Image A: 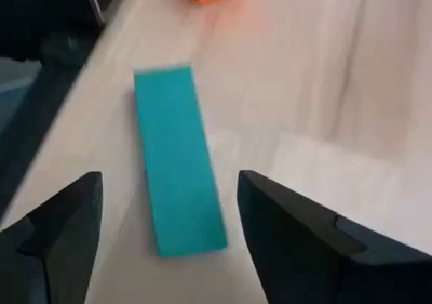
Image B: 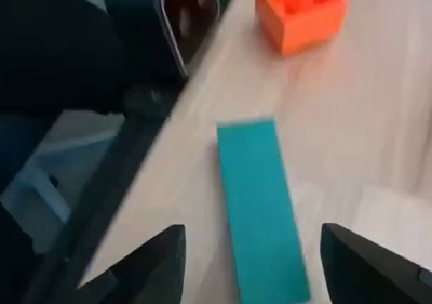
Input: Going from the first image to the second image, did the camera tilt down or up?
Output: Up
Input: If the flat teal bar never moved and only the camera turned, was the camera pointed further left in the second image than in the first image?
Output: Yes
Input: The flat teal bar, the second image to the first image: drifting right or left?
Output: Left
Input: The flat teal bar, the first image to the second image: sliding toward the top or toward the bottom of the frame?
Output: Toward the bottom
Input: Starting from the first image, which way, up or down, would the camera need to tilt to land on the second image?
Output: Up
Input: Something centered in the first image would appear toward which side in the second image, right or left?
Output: Right
